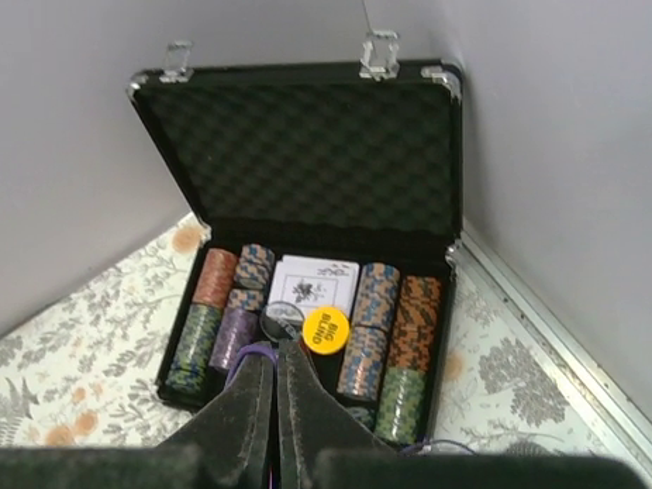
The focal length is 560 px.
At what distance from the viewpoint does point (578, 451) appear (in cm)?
49.7

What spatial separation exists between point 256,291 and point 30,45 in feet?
1.046

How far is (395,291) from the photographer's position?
568 mm

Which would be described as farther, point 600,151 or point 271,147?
point 271,147

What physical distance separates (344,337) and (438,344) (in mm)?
94

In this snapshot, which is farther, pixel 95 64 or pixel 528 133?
pixel 95 64

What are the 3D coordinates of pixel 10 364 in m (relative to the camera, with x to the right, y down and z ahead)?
(-0.417, 0.157, 0.689)

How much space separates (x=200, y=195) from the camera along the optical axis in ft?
2.051

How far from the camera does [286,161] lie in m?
0.546

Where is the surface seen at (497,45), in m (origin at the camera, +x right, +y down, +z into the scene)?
(0.111, -0.129, 0.379)

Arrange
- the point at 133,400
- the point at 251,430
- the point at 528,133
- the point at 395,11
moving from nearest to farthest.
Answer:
the point at 251,430 → the point at 528,133 → the point at 395,11 → the point at 133,400

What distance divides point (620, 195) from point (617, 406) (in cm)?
26.6

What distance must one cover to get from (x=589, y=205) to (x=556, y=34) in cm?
12.2

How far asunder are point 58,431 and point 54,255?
216 millimetres

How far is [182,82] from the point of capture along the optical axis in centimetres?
48.5

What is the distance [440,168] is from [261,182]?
186 millimetres

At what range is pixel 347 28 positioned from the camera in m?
0.659

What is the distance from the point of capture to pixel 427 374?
1.721 ft

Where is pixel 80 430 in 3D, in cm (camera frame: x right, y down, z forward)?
(-29.1, 22.1, 62.2)

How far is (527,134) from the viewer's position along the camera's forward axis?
16.03 inches

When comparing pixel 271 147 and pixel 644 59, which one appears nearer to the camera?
pixel 644 59

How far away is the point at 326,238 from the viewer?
615mm

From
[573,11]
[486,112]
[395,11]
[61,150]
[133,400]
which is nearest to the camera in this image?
[573,11]
